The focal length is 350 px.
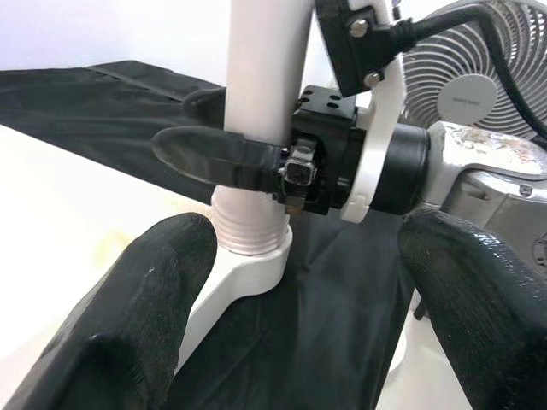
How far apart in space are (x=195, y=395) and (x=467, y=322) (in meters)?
0.163

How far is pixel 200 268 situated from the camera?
89 mm

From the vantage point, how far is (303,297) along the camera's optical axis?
24.8cm

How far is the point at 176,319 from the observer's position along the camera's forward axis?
0.073m

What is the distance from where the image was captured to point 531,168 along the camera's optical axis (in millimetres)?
139

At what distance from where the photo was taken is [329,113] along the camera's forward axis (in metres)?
0.150

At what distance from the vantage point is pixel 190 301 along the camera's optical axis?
0.085 meters

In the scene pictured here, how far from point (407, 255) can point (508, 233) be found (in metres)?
0.074

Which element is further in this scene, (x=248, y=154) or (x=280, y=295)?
(x=280, y=295)

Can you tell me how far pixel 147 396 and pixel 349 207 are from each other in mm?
116

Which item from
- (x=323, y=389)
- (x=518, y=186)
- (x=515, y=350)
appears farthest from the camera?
(x=323, y=389)

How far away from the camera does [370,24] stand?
12.1 cm

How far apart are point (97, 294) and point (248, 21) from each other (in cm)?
13.6

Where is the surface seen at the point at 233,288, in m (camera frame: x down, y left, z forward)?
(0.054, 0.029, 0.230)

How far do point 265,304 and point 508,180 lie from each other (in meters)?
0.164

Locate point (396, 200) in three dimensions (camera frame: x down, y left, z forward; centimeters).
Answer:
(-0.3, -5.6, 16.4)

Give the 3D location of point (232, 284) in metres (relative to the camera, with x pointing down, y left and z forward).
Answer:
(0.051, 0.029, 0.226)

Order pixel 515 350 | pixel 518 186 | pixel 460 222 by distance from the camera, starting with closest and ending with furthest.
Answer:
1. pixel 515 350
2. pixel 460 222
3. pixel 518 186

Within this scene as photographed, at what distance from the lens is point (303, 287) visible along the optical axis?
256 mm

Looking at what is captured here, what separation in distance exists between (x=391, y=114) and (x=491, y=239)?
0.080 meters

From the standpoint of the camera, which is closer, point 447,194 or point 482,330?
point 482,330

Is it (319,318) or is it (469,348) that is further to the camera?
(319,318)

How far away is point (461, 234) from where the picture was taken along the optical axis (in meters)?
0.076
